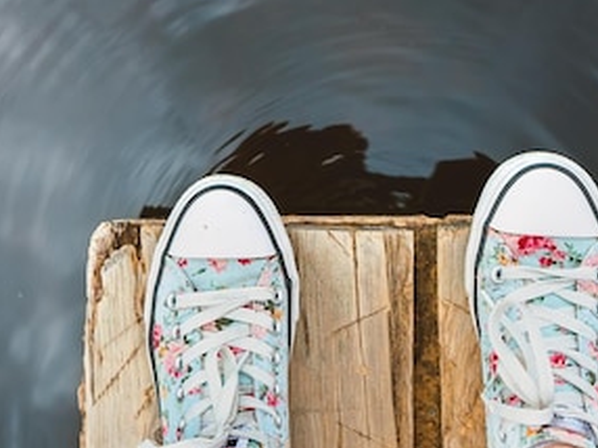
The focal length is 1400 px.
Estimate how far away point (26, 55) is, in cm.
101.6
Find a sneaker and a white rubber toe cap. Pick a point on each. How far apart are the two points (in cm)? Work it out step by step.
Sneaker: pixel (222, 336), depth: about 89.7 cm
White rubber toe cap: pixel (220, 227), depth: about 91.5 cm
Offset in the image plane: about 6.9 cm
Depth offset = 91.5 - 89.7 = 1.8 cm
Distance = sqrt(offset in the image plane^2 + depth offset^2) = sqrt(6.9^2 + 1.8^2) = 7.1 cm
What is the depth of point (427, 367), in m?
0.882
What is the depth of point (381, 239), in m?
0.872
